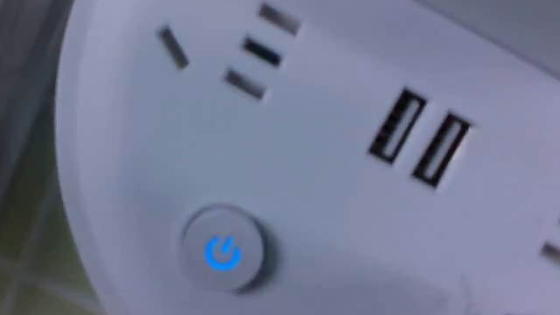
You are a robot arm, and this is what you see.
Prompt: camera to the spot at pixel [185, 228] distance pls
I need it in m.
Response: Roughly 0.150 meters.

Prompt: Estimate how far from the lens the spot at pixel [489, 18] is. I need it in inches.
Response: Depth: 5.1 inches.

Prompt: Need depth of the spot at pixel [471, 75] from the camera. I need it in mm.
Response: The depth is 148 millimeters.

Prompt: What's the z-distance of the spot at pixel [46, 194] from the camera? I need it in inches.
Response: The depth is 7.0 inches.

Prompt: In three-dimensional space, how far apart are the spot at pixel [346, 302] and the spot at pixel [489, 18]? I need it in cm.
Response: Somewhere around 5.8 centimeters.

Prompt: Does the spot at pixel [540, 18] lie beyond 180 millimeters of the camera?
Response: no

